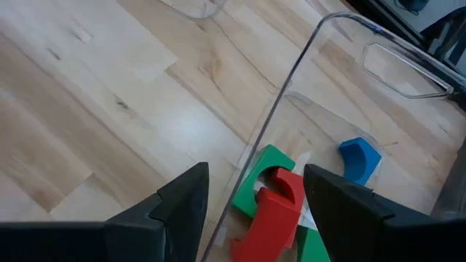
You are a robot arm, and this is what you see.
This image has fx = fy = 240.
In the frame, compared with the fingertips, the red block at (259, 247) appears lower.
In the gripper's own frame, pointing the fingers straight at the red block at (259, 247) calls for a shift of 6 mm to the right and 91 mm down.
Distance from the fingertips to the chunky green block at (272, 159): 99 mm.
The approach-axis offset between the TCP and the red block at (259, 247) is 42 mm.
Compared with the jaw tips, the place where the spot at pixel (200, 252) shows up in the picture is lower.
